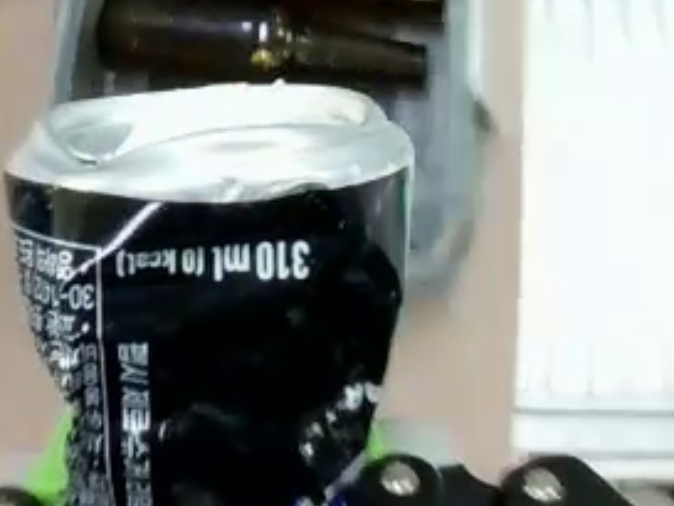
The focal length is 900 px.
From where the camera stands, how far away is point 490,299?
1.699 ft

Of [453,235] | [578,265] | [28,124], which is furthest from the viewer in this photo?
[578,265]

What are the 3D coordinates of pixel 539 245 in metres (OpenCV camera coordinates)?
(0.153, -0.004, 0.665)

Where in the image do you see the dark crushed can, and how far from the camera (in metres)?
(211, 339), 0.099 metres

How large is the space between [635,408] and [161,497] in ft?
1.92

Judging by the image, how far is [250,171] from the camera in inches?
3.88

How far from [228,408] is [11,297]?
472 millimetres

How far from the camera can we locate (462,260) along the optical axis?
0.52m

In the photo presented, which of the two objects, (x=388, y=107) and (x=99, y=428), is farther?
(x=388, y=107)

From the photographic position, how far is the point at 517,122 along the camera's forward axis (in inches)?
21.05

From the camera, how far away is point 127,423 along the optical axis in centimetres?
10.1

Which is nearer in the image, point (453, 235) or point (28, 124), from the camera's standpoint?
point (453, 235)

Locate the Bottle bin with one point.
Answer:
[450, 169]

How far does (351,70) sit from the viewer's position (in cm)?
52.6

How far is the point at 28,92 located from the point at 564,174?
397 millimetres

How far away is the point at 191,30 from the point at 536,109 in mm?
299

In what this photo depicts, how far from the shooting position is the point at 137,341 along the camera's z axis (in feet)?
0.32

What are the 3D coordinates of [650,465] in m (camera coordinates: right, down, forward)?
(0.233, 0.157, 0.622)

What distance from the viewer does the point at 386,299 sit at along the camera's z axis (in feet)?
0.36
